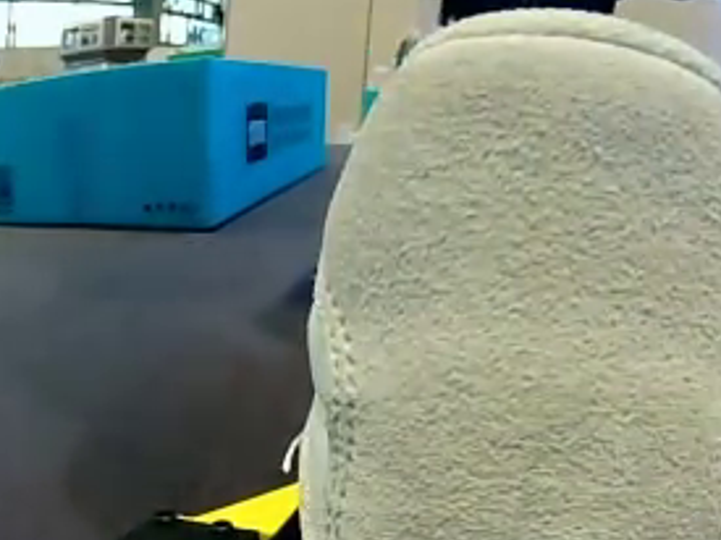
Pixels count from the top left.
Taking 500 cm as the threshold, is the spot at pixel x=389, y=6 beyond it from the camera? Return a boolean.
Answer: False
